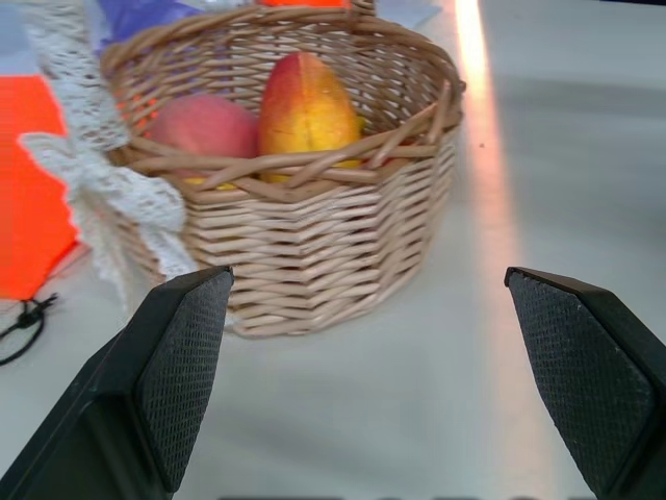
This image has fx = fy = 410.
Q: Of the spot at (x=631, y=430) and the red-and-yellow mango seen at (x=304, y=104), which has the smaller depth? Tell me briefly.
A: The spot at (x=631, y=430) is closer to the camera.
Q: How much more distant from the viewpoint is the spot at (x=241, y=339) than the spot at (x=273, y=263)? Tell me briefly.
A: Roughly 4.1 centimeters.
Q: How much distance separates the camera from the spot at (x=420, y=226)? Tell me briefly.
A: About 20.6 centimeters.
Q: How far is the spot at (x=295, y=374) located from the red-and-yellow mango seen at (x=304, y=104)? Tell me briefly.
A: About 12.8 centimeters.
